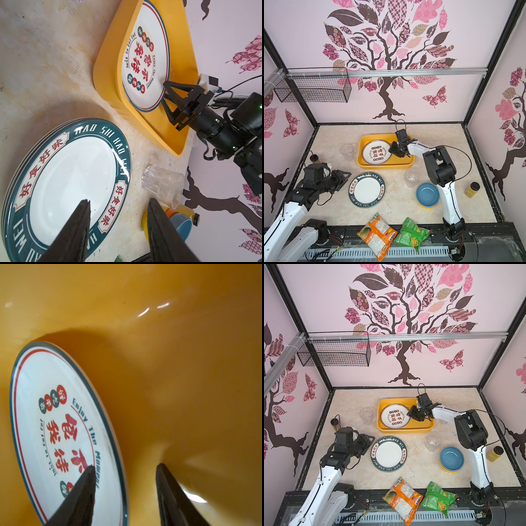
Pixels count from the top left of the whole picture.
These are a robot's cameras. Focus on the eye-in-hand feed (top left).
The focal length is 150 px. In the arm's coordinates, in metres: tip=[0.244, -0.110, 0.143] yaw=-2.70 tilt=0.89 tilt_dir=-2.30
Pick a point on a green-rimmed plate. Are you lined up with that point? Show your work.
Green-rimmed plate: at (68, 181)
Where the gripper would land if it went straight down: (42, 163)
Gap right in the image ≈ 0.041 m
Gap up in the image ≈ -0.042 m
Image right, in the arm's axes = (cos(yaw), sin(yaw)) = (cos(-2.70), sin(-2.70)) = (-0.904, -0.427)
Image up, in the arm's axes = (-sin(yaw), cos(yaw)) = (0.427, -0.904)
Move = gap right × image right + gap up × image up = 0.041 × (-0.904, -0.427) + (-0.042) × (0.427, -0.904) = (-0.055, 0.020) m
Target = tip + move = (0.244, -0.110) + (-0.055, 0.020) = (0.189, -0.090) m
Length of the move = √((-0.055)² + 0.020²) = 0.059 m
Lined up (within 0.02 m)? 0.059 ≥ 0.02, so no
